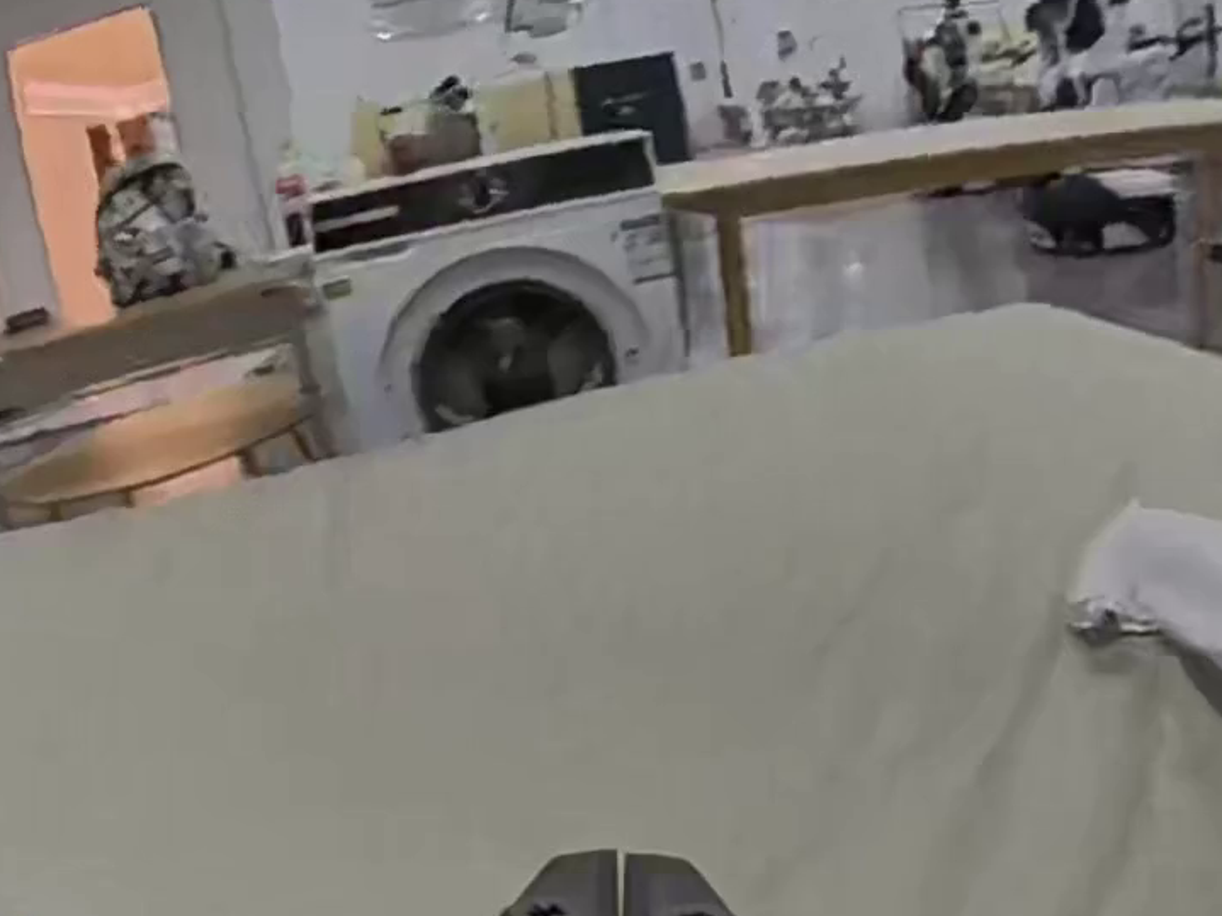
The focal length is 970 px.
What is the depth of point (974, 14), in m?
6.16
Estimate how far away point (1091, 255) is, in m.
4.02
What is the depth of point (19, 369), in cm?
155.7
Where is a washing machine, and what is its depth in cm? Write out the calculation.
Position in the image: (485, 289)
Endpoints: (328, 325), (672, 241)
Apparent span = sqrt((672 - 328)**2 + (325 - 241)**2) = 354 px
Actual span ~ 58.9 cm
Depth = focal length * actual span / apparent span = 970 * 58.9 / 354 = 161.4 cm
